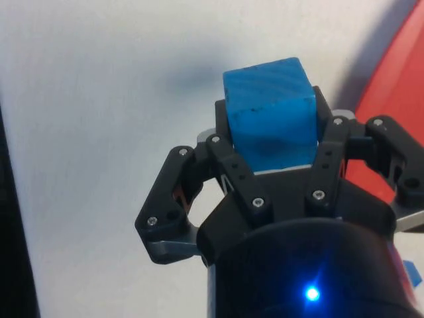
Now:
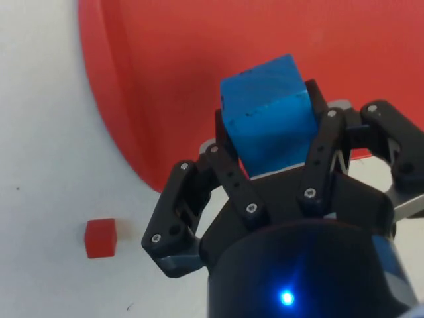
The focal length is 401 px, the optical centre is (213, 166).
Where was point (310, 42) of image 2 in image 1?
out of view
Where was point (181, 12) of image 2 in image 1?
out of view
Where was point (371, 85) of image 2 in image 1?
out of view
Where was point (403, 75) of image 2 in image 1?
out of view
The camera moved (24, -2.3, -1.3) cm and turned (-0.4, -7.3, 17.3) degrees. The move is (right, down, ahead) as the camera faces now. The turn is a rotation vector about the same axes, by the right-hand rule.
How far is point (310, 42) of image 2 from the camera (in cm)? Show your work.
Match in image 1: out of view, so can't triangulate
Estimated depth ≈ 35.7 cm
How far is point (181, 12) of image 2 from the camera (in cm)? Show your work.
Match in image 1: out of view, so can't triangulate
Estimated depth ≈ 33.1 cm
